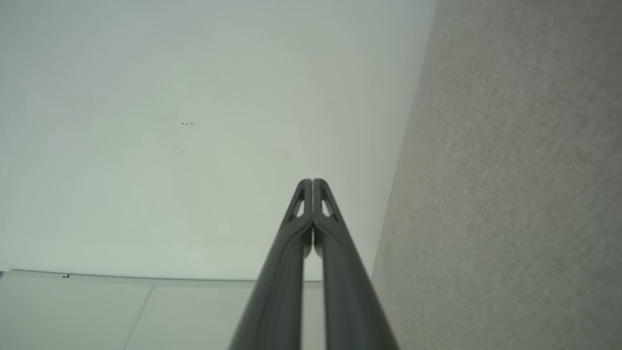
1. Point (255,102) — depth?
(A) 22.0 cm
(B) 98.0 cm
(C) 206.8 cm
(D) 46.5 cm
(D) 46.5 cm
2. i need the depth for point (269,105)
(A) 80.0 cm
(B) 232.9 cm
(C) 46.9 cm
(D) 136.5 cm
(C) 46.9 cm
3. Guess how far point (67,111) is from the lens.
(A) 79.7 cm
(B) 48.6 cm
(B) 48.6 cm
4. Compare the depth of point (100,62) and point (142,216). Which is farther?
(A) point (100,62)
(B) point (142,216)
(B) point (142,216)
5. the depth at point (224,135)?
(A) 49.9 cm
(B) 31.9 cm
(A) 49.9 cm
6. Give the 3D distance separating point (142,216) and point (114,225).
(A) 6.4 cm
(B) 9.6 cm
(B) 9.6 cm
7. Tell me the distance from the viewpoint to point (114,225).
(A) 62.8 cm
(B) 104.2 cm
(A) 62.8 cm
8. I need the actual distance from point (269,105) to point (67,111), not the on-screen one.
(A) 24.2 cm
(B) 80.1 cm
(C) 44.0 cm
(C) 44.0 cm
